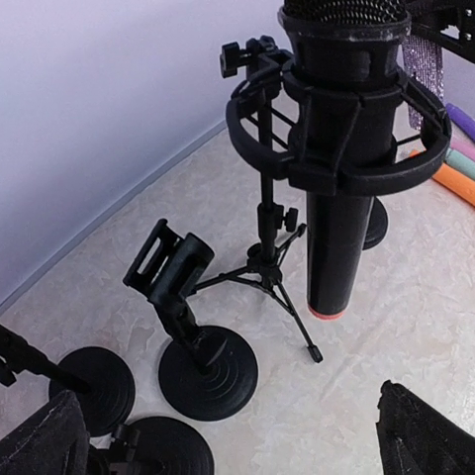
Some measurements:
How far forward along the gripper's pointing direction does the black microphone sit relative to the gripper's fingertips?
Roughly 5.0 centimetres.
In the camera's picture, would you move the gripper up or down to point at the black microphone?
Up.
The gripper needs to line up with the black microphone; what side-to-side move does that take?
Right: 3.7 centimetres.
